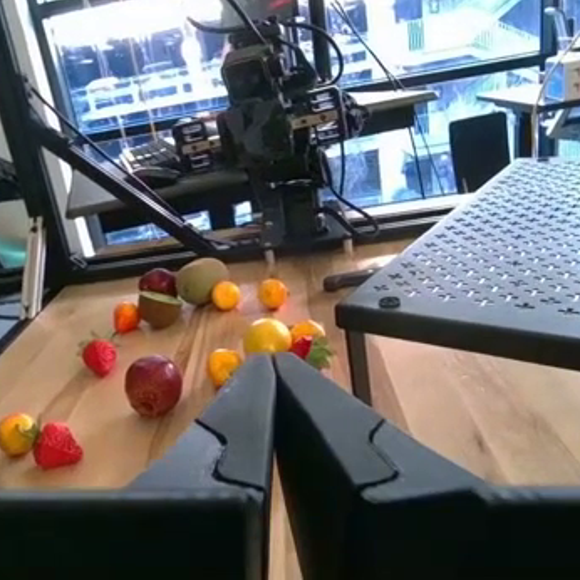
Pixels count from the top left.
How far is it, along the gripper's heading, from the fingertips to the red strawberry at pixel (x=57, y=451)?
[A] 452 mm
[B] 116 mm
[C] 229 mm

C

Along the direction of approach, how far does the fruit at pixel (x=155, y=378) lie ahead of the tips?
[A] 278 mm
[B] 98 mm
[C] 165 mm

A

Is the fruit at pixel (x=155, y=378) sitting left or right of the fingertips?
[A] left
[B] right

A

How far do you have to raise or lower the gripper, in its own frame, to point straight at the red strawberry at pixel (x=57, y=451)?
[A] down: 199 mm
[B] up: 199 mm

A

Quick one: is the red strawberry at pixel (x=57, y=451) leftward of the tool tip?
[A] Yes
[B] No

A

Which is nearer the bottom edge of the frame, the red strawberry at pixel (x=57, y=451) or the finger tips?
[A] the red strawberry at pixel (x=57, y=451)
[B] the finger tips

A

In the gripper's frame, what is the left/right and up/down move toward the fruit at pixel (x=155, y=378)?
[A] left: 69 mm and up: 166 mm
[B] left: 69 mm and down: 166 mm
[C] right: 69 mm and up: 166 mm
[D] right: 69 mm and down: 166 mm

B

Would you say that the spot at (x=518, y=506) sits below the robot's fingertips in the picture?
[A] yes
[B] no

A

